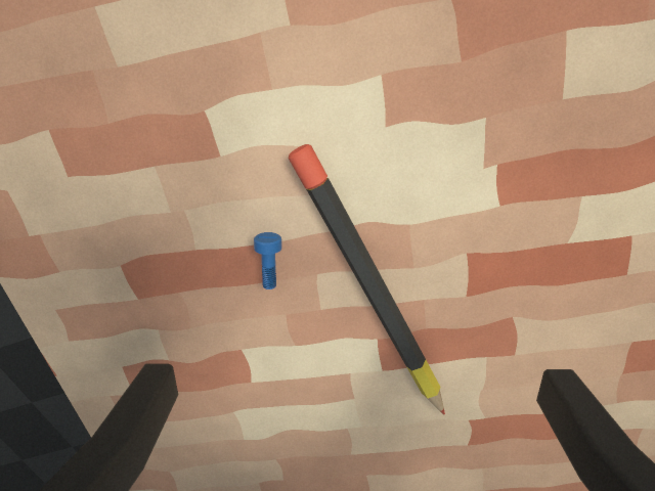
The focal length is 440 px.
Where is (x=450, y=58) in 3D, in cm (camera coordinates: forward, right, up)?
(15.2, 4.3, 6.4)

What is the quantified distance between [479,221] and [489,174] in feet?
0.065

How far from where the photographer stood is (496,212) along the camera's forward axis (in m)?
0.176

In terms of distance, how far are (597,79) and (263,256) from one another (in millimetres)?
138

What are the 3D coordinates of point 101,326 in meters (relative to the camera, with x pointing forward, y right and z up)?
(0.212, -0.109, -0.039)

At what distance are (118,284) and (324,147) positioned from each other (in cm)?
11.4

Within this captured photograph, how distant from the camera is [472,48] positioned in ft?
0.491

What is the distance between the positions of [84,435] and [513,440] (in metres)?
0.236

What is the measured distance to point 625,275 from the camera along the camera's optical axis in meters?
0.186

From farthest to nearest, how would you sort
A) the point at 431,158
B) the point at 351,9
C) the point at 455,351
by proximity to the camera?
the point at 455,351, the point at 431,158, the point at 351,9

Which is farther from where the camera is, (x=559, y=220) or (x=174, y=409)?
(x=174, y=409)

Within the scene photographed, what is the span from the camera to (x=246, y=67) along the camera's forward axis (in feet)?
0.511

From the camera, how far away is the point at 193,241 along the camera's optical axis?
18.8cm

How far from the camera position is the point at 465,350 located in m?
0.207

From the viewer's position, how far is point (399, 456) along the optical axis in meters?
0.242

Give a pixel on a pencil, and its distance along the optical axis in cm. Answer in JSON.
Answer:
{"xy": [364, 269], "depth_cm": 18.0}

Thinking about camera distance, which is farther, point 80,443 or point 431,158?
point 80,443

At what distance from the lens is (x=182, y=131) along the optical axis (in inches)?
6.58

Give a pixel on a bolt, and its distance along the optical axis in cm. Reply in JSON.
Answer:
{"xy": [268, 250], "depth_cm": 17.6}
